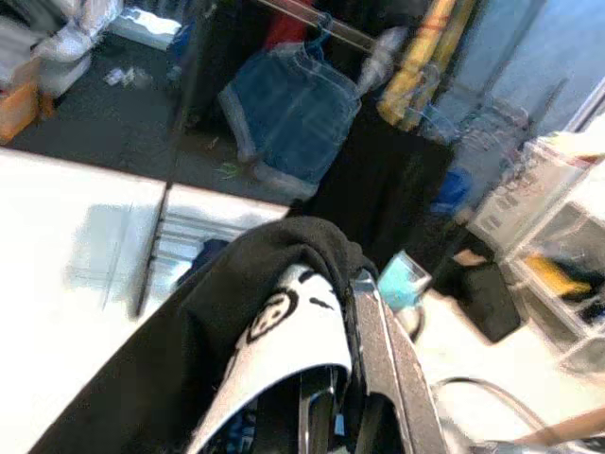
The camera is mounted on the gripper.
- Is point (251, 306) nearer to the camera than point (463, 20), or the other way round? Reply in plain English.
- Between point (463, 20) and point (251, 306), the one closer to the camera is point (251, 306).
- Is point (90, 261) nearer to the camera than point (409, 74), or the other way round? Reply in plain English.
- Between point (409, 74) and point (90, 261), the one closer to the camera is point (409, 74).
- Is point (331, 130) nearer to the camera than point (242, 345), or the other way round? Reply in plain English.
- Between point (242, 345) and point (331, 130), the one closer to the camera is point (242, 345).
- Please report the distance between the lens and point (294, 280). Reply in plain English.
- Point (294, 280) has a depth from the camera of 8.3cm.
